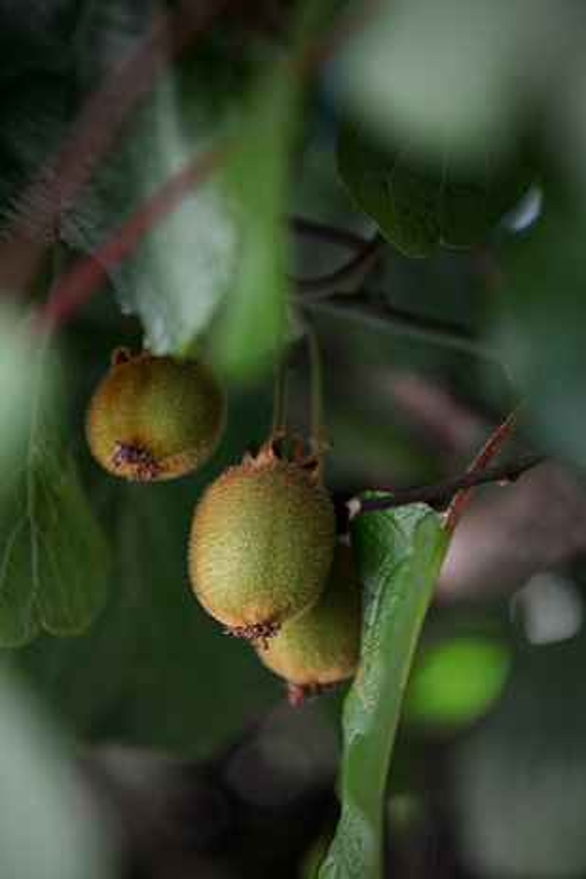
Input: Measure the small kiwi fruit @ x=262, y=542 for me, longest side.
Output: 6.3 centimeters
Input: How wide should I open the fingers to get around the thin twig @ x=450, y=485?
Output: 0.5 centimeters
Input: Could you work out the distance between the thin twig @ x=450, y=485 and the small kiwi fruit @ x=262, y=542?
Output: 5.9 centimeters
